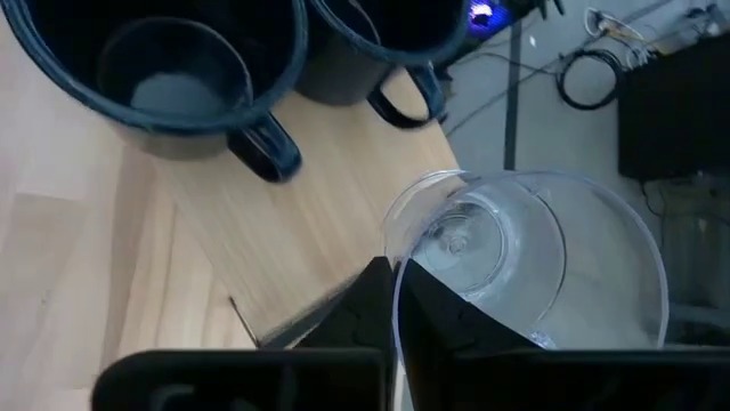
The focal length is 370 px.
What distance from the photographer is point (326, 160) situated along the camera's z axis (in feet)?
0.843

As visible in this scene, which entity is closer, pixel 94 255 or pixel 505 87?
pixel 94 255

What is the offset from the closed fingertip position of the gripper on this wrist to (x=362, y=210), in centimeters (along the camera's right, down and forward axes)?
(-1.1, -1.6, 15.6)

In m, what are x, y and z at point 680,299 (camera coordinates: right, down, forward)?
(1.597, 0.464, 1.840)

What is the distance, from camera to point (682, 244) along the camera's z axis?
188.1 centimetres

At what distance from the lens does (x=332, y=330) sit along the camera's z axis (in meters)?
0.064

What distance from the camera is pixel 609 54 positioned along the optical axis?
1.870m

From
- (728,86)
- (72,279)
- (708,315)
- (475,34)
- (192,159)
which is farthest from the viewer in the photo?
(708,315)

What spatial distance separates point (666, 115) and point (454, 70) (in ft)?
3.369

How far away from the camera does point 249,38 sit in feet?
0.705

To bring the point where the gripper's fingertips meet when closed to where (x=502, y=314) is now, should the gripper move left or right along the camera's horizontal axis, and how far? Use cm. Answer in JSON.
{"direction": "right", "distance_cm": 4.3}

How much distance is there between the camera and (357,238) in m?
0.262

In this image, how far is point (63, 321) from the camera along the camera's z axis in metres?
0.301

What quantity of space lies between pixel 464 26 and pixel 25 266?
1.208ft

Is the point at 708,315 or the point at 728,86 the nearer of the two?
the point at 728,86

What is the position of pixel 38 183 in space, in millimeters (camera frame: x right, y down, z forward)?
(-267, -20, 300)

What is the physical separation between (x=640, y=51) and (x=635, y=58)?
0.196 ft

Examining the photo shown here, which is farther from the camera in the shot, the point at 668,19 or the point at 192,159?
the point at 668,19

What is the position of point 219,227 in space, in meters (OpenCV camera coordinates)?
(-0.087, 0.012, 0.223)

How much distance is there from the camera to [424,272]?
0.094 meters

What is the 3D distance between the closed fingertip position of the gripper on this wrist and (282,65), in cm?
11.0

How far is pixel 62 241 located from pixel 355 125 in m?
0.262

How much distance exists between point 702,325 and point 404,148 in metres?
2.397

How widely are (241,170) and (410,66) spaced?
0.395ft

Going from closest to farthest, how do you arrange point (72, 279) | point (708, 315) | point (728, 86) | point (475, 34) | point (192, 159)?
point (192, 159), point (72, 279), point (475, 34), point (728, 86), point (708, 315)

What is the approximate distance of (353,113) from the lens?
0.878 feet

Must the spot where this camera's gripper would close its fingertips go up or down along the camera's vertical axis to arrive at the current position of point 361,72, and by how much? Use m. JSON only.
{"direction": "up", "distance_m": 0.091}
